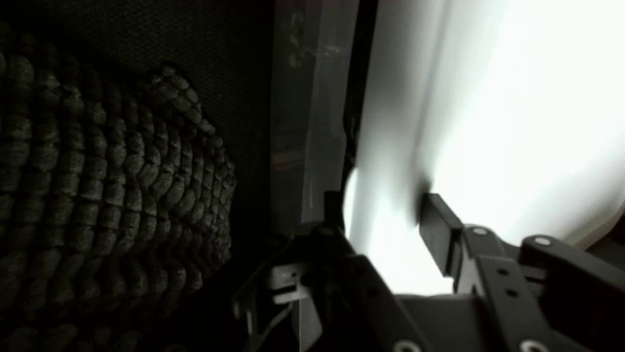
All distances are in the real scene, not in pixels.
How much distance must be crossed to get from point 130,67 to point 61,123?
0.265 feet

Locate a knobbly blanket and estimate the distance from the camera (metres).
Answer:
(98,195), 0.172 metres

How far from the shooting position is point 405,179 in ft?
0.580

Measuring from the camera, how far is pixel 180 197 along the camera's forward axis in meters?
0.221

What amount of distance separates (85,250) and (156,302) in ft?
0.138

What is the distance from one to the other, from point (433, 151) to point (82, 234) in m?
0.171

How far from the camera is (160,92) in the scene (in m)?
0.249

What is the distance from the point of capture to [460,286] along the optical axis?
0.398 feet

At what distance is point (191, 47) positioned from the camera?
0.255m

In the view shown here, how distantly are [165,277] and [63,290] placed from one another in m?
0.044

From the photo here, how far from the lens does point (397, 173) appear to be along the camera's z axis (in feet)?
0.563

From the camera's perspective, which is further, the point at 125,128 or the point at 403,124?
the point at 125,128

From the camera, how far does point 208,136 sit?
0.281 meters

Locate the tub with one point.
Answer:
[329,98]

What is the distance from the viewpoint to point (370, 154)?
0.158 metres

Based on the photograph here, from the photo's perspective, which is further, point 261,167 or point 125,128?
point 261,167

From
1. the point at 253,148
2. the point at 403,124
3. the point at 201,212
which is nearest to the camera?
the point at 403,124

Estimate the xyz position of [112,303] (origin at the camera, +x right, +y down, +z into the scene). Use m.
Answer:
(-0.093, 0.058, 0.164)

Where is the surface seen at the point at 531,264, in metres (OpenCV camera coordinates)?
(0.070, 0.028, 0.116)
